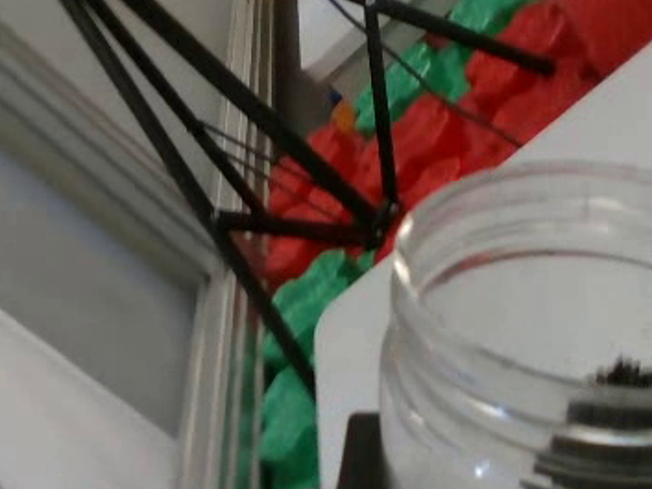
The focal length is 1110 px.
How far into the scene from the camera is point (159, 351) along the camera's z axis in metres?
1.14

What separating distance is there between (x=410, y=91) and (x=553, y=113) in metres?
0.31

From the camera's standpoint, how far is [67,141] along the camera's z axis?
1185 mm

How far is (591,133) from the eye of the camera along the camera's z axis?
2.724ft

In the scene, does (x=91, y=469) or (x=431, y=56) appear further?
(x=431, y=56)

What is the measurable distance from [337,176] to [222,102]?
2.288ft

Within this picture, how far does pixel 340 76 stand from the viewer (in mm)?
1432

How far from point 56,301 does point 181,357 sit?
0.517 ft

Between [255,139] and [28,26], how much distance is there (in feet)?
1.08

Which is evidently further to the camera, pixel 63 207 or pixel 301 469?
pixel 63 207

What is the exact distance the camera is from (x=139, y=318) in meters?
1.15

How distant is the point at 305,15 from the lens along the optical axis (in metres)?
1.60

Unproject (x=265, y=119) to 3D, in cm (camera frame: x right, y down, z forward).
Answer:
(-5.6, -11.5, 102.7)

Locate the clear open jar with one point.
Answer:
[603, 379]

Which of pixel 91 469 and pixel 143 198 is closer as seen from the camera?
pixel 91 469

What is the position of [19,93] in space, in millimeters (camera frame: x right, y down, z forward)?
(-314, -155, 1158)

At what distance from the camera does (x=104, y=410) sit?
1.01 metres

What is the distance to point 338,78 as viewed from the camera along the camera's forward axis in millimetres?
1433
